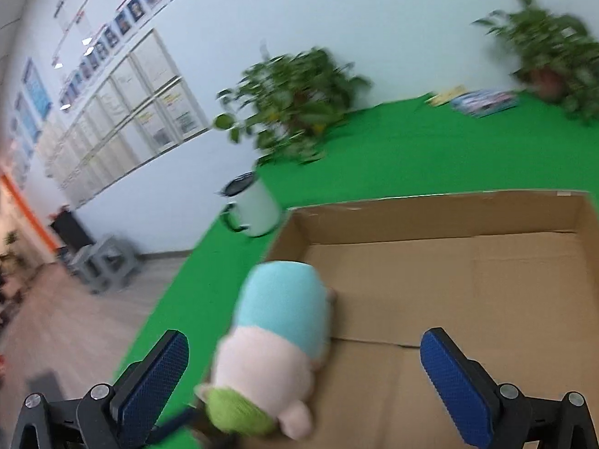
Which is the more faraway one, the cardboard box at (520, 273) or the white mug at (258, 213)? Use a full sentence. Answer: Comparing the white mug at (258, 213) and the cardboard box at (520, 273), the more distant object is the white mug.
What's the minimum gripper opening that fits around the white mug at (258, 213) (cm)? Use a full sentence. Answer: Measured across, the white mug at (258, 213) comes to 9.4 cm.
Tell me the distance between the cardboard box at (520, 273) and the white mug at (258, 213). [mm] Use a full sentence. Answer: The actual distance between the cardboard box at (520, 273) and the white mug at (258, 213) is close to 398 mm.
